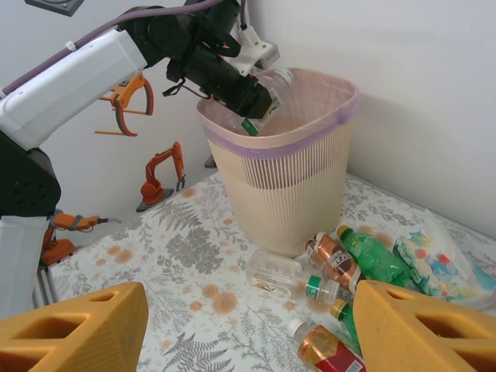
Should the bin @ (283, 178) go left or right, in this view, to end up in line with the gripper? left
Hey, if I nudge the gripper 40 cm forward, are the fingertips going to end up past the orange bottle @ (321, 350)? (yes/no) Yes.
Tell me: right or left, which direction moves the gripper toward the orange bottle @ (321, 350)? right
Ignoring horizontal offset, is the orange bottle @ (321, 350) down or up from the bin @ (283, 178) in the frame? down
